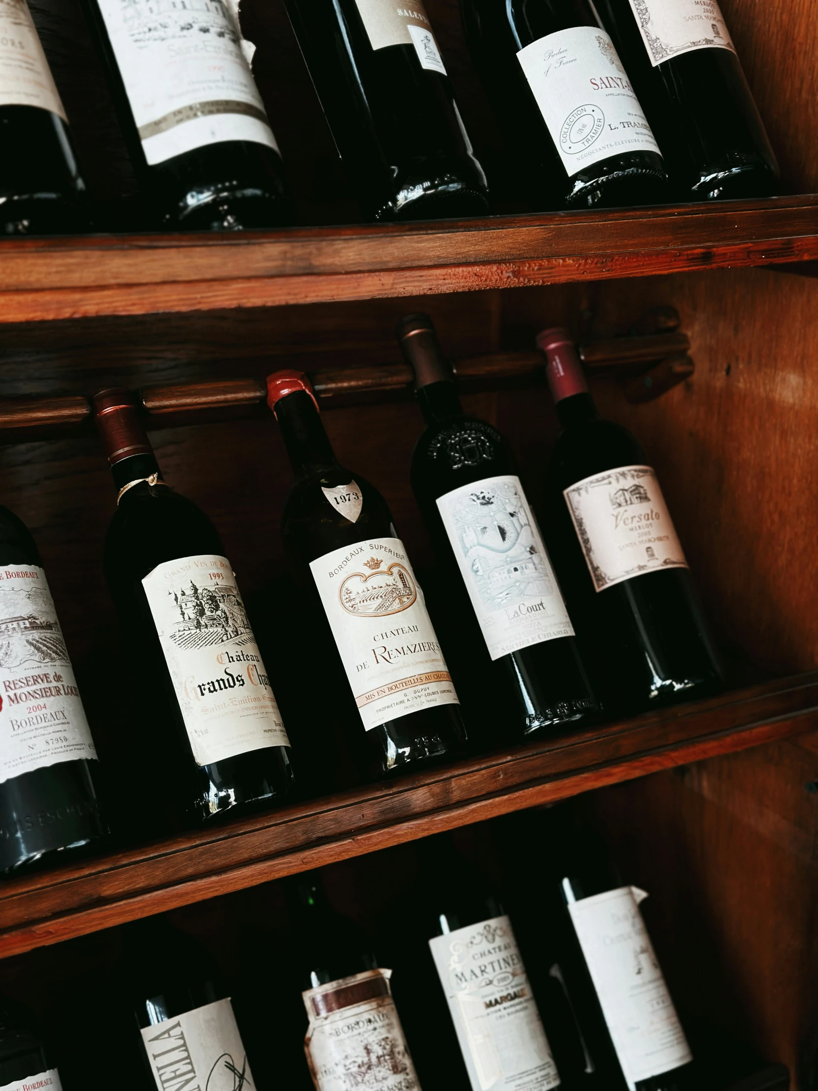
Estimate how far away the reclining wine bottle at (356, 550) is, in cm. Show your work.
Edge pixels: (282, 370), (422, 766)
Physical size ≈ 37.6 cm
Size in pixels = sqrt((422 - 282)^2 + (766 - 370)^2) = 420 px
Focal length ≈ 880 px
Depth = focal length * physical size / size in pixels = 880 * 37.6 / 420 = 78.8 cm
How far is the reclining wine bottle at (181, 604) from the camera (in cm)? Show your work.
Edge pixels: (110, 388), (247, 812)
Physical size ≈ 38.1 cm
Size in pixels = sqrt((247 - 110)^2 + (812 - 388)^2) = 446 px
Depth = focal length * physical size / size in pixels = 880 * 38.1 / 446 = 75.2 cm
